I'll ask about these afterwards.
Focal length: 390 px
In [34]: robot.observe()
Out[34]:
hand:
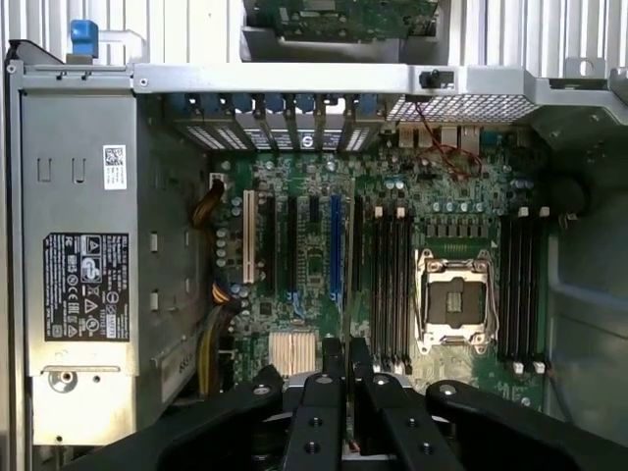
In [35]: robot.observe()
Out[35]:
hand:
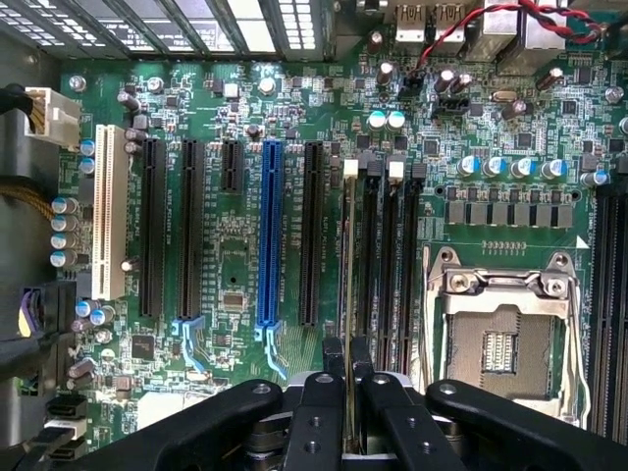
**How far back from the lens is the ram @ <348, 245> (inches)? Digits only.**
7.3

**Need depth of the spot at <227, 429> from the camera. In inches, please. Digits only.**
3.6

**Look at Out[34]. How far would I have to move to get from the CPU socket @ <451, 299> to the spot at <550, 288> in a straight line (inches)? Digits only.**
3.8

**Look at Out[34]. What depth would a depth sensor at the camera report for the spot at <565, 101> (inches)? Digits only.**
9.3

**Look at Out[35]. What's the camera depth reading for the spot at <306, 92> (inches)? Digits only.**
7.7

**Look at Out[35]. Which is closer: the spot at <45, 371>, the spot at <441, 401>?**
spot at <441, 401>

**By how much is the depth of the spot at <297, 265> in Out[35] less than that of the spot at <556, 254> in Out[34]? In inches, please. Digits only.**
6.6

